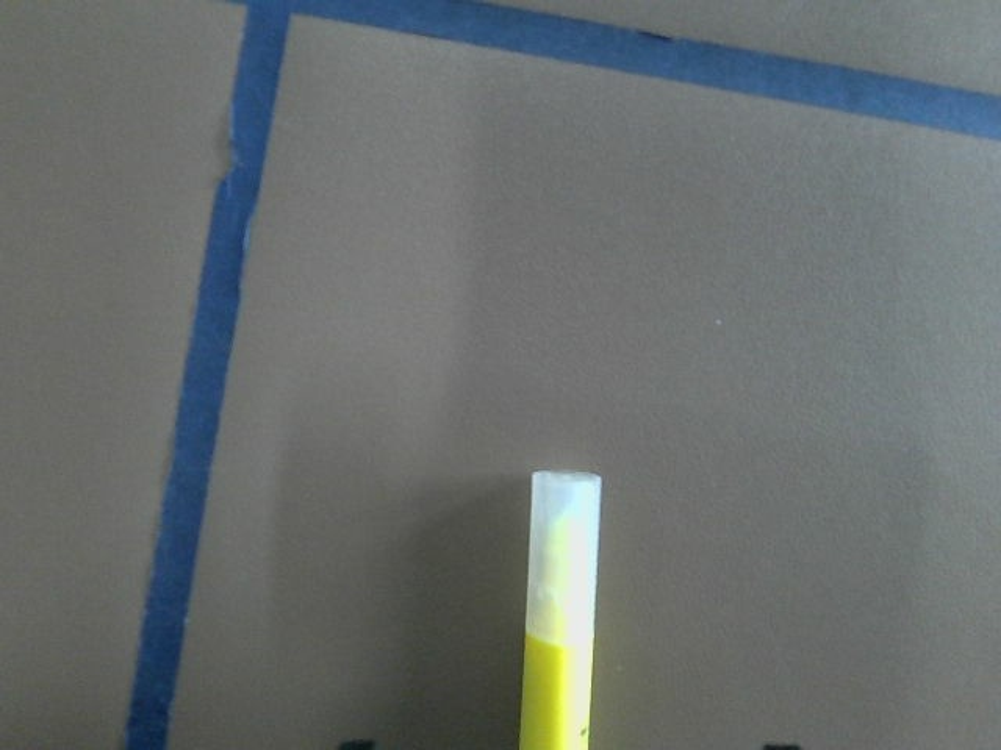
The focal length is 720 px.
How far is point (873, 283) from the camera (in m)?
0.174
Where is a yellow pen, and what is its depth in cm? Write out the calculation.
Pixel: (559, 627)
Edge pixels: (525, 609), (594, 612)
Apparent size = √((594 - 525)² + (612 - 609)²) = 69 px
Real size ≈ 1.6 cm
Depth = focal length × real size / apparent size = 720 × 1.6 / 69 = 16.7 cm
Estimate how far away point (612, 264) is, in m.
0.172
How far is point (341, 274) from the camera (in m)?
0.171
